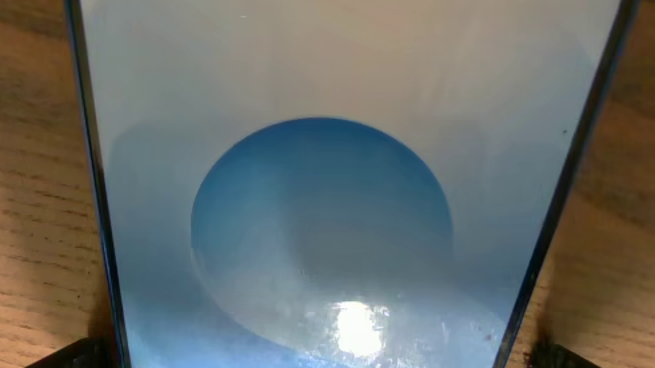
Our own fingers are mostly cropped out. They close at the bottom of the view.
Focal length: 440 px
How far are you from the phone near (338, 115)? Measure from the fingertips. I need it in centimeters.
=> 5.7 centimeters.
